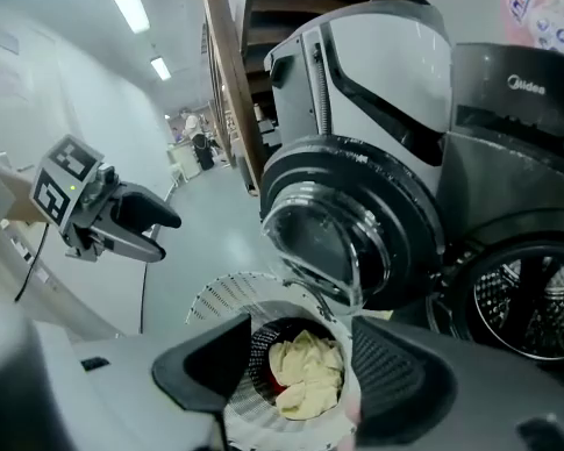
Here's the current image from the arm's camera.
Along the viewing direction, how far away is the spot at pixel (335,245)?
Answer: Its depth is about 27.9 cm.
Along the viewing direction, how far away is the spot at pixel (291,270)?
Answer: Its depth is about 42.6 cm.
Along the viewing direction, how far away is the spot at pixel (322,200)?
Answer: Its depth is about 28.8 cm.
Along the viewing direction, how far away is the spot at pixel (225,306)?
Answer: Its depth is about 51.7 cm.
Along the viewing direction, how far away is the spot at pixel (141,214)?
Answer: Its depth is about 24.7 cm.
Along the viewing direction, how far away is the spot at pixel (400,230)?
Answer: Its depth is about 23.7 cm.
